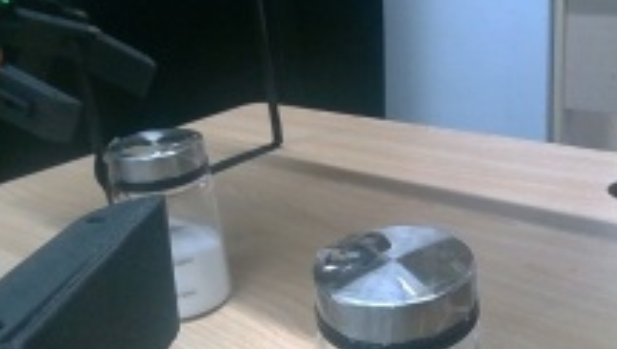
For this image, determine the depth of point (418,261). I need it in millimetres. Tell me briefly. I'd say 245 millimetres.
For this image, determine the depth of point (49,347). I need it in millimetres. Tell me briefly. I'd say 69 millimetres.
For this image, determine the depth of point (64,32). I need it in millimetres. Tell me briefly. I'd say 388 millimetres.
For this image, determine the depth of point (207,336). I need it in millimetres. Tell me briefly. I'd say 444 millimetres.
